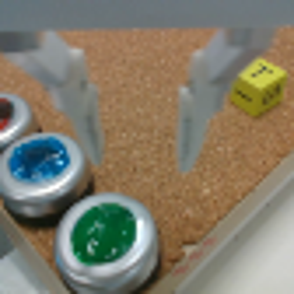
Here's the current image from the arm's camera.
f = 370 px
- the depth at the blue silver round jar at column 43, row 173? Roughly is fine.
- Around 0.26m.
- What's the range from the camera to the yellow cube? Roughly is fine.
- Around 0.31m.
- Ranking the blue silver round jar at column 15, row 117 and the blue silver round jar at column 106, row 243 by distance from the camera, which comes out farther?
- The blue silver round jar at column 15, row 117.
